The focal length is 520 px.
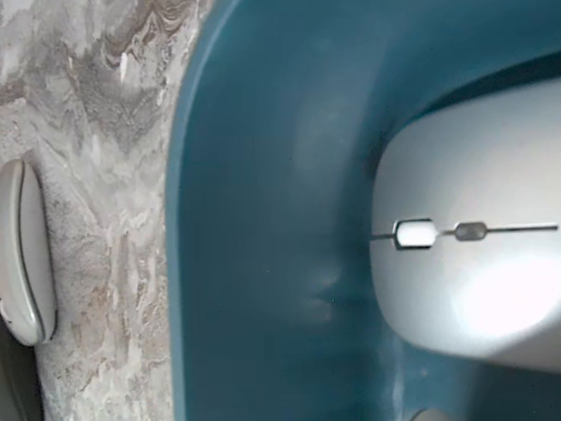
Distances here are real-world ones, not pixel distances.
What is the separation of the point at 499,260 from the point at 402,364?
58 mm

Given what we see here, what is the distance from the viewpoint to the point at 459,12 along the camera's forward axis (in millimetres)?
100

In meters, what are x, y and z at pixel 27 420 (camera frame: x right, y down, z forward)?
(-0.167, 0.138, 0.402)

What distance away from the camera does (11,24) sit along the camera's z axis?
1.346 feet

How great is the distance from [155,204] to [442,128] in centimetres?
18.4

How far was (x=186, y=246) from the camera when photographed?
0.424ft

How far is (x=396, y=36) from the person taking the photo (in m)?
0.11

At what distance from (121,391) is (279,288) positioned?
0.21m

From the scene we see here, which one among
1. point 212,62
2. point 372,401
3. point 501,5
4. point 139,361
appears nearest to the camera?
point 501,5

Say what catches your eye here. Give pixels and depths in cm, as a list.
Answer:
- box wall (275, 242): 13.9 cm
- light mouse (25, 253): 37.0 cm

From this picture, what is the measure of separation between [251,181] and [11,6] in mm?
332

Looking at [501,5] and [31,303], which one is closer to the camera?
[501,5]

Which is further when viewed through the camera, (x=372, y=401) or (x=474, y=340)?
(x=372, y=401)

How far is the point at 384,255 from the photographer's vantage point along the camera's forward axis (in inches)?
5.17

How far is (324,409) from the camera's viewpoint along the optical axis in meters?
0.14

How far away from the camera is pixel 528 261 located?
9.6 centimetres

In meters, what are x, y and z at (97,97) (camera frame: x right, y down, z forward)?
(-0.088, -0.051, 0.317)

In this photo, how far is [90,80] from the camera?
32.4 cm
